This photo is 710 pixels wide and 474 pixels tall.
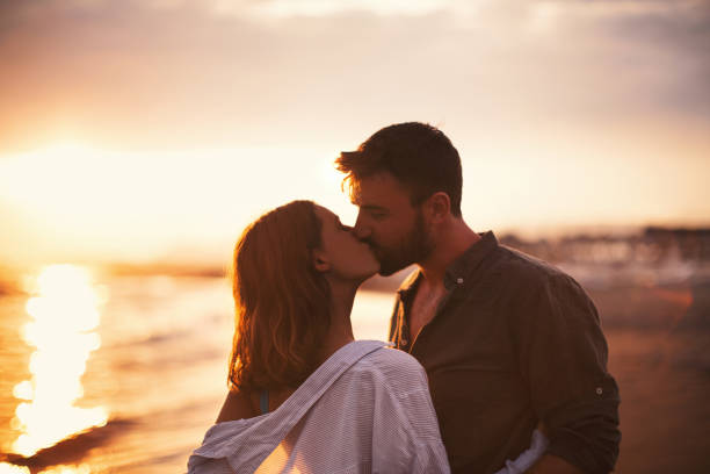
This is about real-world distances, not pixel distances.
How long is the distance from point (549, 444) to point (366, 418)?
38.0 inches

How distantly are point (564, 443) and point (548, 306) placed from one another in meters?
0.56

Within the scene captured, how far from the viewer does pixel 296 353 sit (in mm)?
2465

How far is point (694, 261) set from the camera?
44375 mm

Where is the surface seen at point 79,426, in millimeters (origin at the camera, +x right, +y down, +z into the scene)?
(-3575, 2461, 8117)

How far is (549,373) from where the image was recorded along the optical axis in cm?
263

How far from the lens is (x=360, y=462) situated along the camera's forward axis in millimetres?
2109

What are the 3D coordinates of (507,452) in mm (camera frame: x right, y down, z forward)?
(691, 975, 2836)

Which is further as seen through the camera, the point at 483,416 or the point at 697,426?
the point at 697,426

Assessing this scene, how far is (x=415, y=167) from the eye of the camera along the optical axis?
3281 millimetres

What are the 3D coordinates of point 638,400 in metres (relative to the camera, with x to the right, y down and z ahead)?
(3.97, 2.28, 8.77)

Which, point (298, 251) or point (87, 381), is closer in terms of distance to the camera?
point (298, 251)

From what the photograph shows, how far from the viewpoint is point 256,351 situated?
2.52 metres

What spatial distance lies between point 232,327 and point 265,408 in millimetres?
16627

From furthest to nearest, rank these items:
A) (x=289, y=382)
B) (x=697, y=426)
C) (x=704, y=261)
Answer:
(x=704, y=261)
(x=697, y=426)
(x=289, y=382)

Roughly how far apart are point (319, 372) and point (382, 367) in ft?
0.76

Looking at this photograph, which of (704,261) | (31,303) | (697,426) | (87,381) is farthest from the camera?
(704,261)

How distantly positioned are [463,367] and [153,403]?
7.87 meters

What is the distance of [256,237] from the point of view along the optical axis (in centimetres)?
269

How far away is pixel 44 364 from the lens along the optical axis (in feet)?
42.2

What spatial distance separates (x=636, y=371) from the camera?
1074 centimetres

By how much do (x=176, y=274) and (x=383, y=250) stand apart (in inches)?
2788

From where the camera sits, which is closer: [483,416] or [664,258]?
[483,416]
